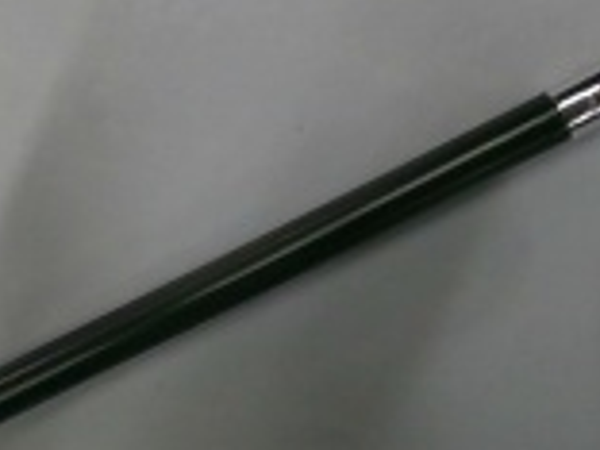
Query: What depth does the camera see the thin black makeup brush seen at (x=367, y=209) at, in inches?
Result: It's 4.9 inches away.
Query: Can you tell how far the point at (x=21, y=9) is from the camera, in inches?
Result: Close to 4.9 inches.
Query: Find the distance between the point at (x=598, y=325) and the camera. I need it in inches.
Result: About 5.0 inches.
Query: distance camera the point at (x=521, y=348)
I need it in inches.
Result: I'd say 5.0 inches.
